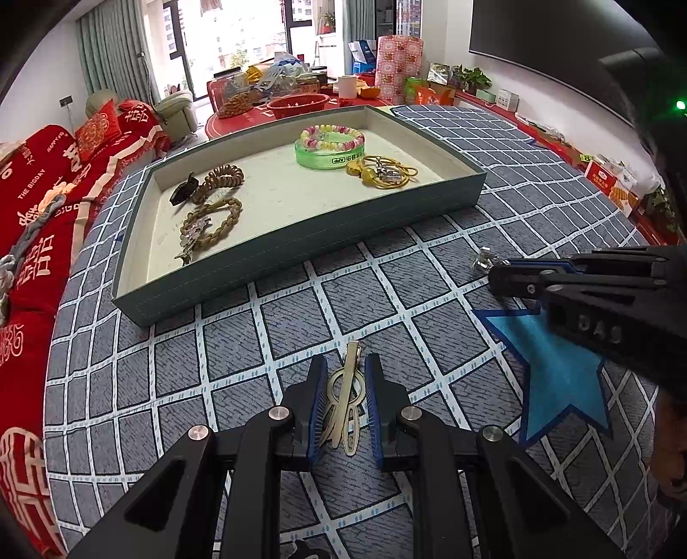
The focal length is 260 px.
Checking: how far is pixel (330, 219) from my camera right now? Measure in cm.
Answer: 15.1 cm
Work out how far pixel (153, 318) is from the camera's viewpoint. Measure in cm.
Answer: 14.1 cm
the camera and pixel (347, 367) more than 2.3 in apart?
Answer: Yes
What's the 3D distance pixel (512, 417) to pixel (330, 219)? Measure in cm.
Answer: 15.1 cm
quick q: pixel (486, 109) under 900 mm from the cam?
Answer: No
